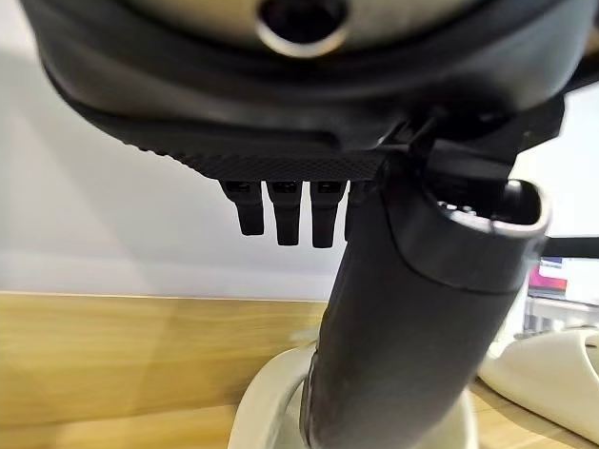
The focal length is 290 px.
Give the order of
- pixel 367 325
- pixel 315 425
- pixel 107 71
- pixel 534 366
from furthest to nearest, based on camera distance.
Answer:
1. pixel 534 366
2. pixel 315 425
3. pixel 367 325
4. pixel 107 71

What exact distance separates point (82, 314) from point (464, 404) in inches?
9.16

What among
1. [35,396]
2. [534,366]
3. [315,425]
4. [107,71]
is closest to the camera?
[107,71]

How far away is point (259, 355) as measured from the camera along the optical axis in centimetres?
24.2

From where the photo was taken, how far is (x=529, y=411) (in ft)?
0.776

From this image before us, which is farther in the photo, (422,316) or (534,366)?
(534,366)

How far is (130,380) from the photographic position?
0.207 m

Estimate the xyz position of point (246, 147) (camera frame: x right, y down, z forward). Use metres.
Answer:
(-0.011, -0.016, 0.062)

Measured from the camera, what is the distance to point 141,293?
0.823ft

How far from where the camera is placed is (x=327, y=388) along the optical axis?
0.088 meters

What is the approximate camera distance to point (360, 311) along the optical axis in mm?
71

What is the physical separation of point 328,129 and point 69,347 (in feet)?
0.766

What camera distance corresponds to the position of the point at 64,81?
5.3 cm

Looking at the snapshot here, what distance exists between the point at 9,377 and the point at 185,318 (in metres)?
0.106

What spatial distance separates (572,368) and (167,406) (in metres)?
0.321

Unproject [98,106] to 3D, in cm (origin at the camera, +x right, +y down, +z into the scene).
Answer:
(-3.7, -2.2, 5.6)

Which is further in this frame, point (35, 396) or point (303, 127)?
point (35, 396)

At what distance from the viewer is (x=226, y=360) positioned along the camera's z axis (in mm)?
232

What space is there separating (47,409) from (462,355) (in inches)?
9.84

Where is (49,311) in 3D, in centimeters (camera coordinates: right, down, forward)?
(-16.4, 5.7, 19.4)

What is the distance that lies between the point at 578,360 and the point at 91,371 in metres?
0.369

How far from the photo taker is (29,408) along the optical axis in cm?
18.3
